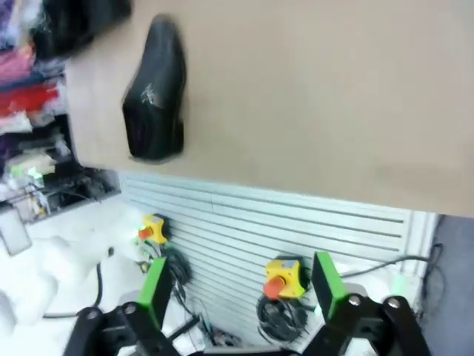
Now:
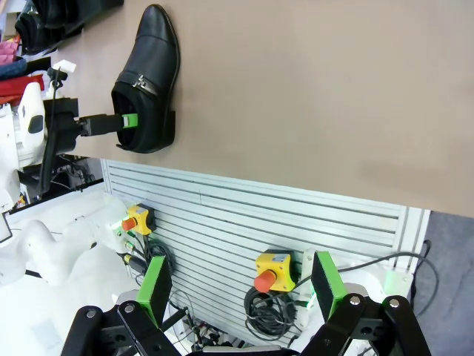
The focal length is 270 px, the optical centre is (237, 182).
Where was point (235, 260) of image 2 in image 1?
[247, 267]
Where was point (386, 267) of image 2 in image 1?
[393, 271]
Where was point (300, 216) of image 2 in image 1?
[308, 222]
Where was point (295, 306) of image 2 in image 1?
[305, 311]
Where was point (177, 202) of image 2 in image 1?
[191, 211]
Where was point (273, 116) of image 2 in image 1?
[273, 125]
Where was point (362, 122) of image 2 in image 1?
[357, 128]
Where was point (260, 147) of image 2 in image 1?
[262, 155]
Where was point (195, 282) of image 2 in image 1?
[209, 289]
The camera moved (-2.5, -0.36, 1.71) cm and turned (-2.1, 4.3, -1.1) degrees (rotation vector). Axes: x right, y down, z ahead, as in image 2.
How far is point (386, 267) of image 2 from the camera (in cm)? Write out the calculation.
In image 1: (393, 271)
Lens distortion: too large to triangulate
Estimated depth ~ 45.7 cm
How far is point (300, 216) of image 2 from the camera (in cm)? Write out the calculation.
In image 1: (308, 222)
Lens distortion: small
Without the rotation = (308, 222) rotated by (2.1, -4.3, 1.1) degrees = (286, 212)
Shift in x = 286 - 300 = -14 px
Pixels from centre = 286 - 237 = 49 px
Depth = (focal length * move right - pixels from centre * move ahead) / shift = (270 * (-2.5) - 49 * 1.71) / (-14) = (-675 - 83.79) / (-14) = -758.79 / (-14) = 54.2 cm
